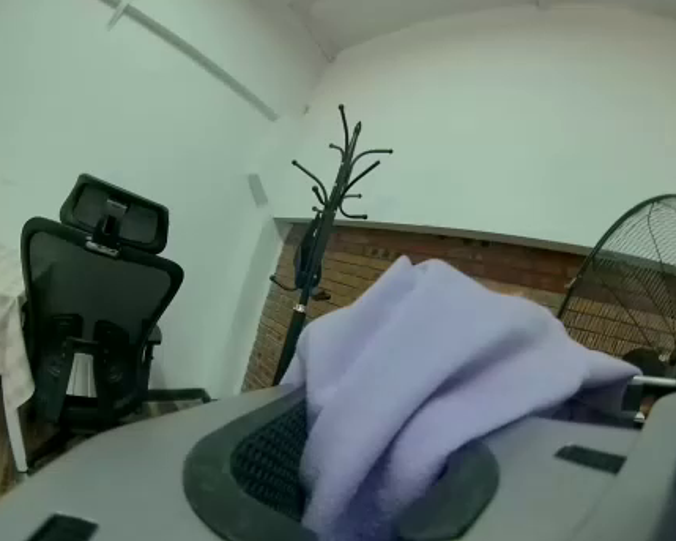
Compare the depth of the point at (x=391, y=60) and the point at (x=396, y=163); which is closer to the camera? point at (x=396, y=163)
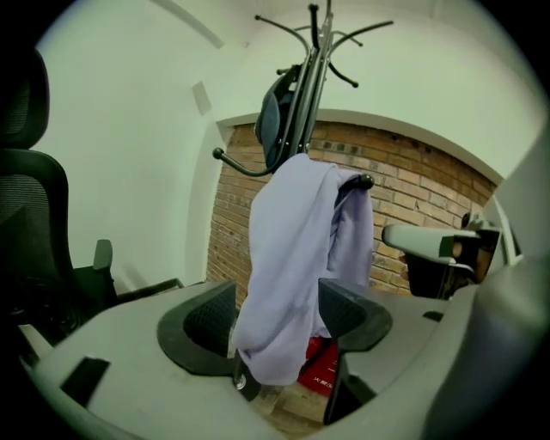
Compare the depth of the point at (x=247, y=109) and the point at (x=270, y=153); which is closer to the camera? point at (x=270, y=153)
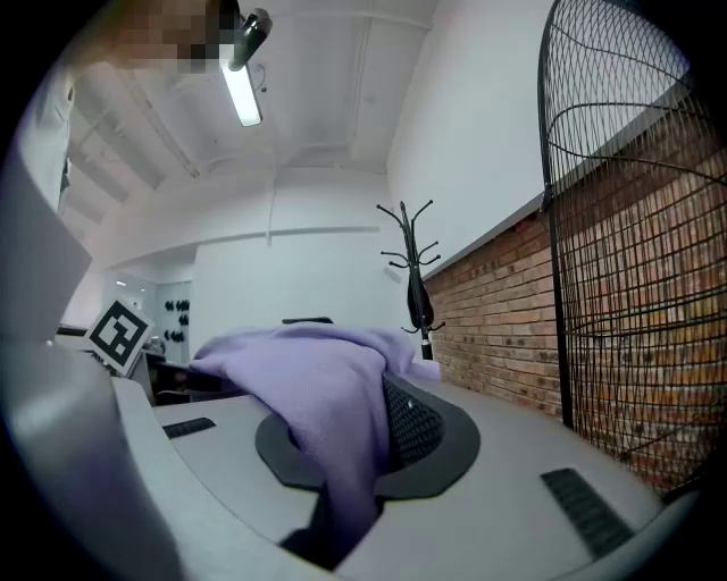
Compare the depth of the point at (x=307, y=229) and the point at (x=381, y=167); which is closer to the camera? point at (x=307, y=229)
